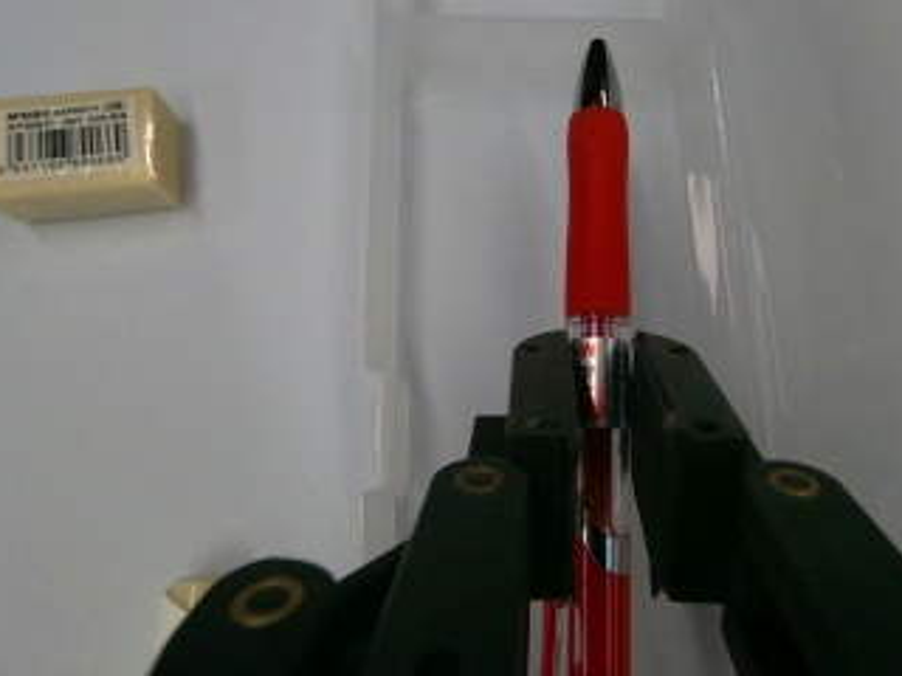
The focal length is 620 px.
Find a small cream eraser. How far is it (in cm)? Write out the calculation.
Pixel: (80, 150)
Opposite edges: (74, 93), (84, 219)
Apparent size = √((84 − 74)² + (219 − 93)²) = 126 px
Real size ≈ 2.5 cm
Depth = focal length × real size / apparent size = 620 × 2.5 / 126 = 12.3 cm
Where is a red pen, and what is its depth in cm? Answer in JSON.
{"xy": [584, 626], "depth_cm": 8.4}
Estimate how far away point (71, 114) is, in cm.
12.3
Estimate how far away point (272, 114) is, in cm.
14.0
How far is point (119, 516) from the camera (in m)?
0.118
